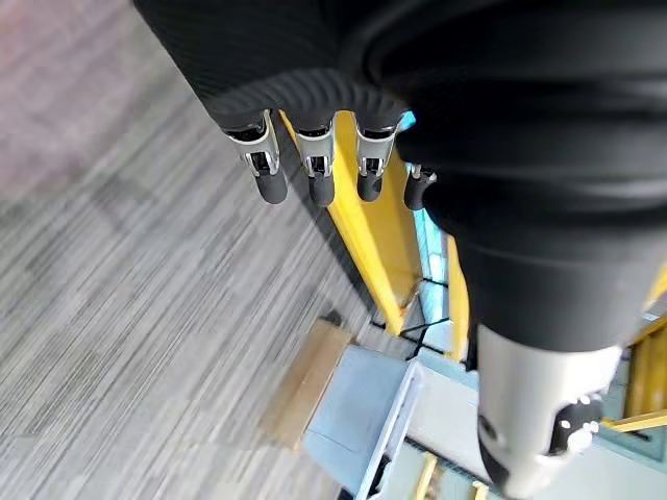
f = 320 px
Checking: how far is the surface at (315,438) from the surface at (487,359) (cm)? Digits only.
106.7
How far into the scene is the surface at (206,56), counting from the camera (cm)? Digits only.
6.9
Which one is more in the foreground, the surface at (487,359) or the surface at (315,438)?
surface at (487,359)
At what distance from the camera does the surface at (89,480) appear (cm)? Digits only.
63.4
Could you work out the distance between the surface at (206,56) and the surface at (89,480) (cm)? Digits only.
86.3
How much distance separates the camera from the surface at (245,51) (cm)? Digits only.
6.6
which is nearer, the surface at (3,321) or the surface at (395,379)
surface at (3,321)
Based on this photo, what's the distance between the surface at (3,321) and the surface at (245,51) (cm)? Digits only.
64.2
